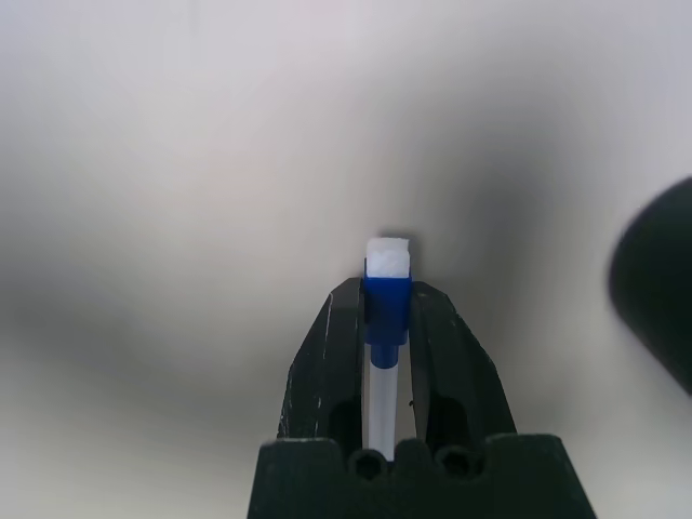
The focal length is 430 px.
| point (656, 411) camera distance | 16 cm |
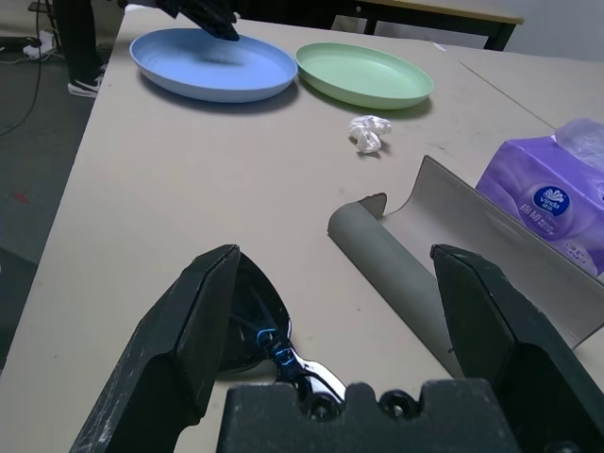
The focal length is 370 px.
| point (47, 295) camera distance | 19 cm |
